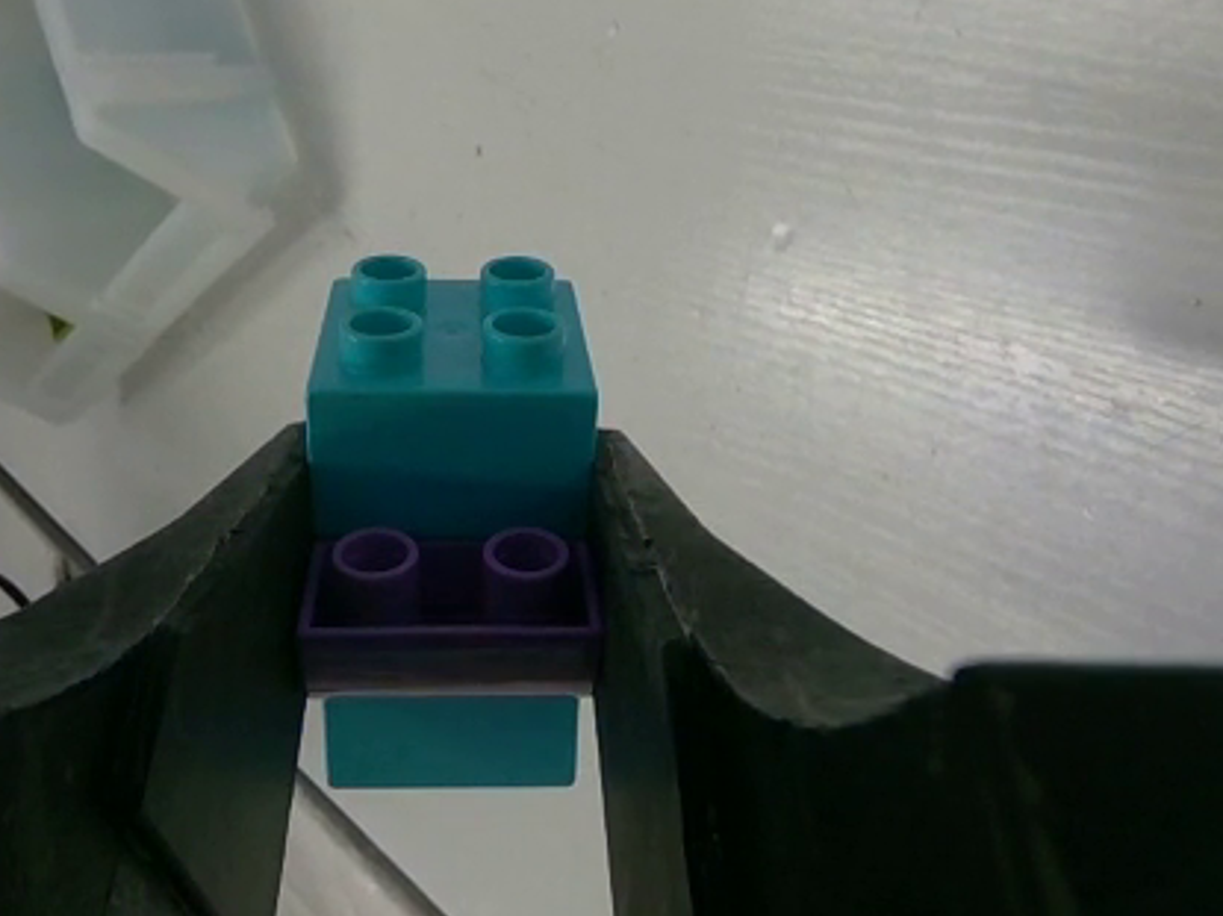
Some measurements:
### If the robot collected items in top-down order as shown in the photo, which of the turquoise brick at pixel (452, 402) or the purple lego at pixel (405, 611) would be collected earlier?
The turquoise brick.

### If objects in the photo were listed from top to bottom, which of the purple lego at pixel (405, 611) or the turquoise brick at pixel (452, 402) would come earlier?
The turquoise brick.

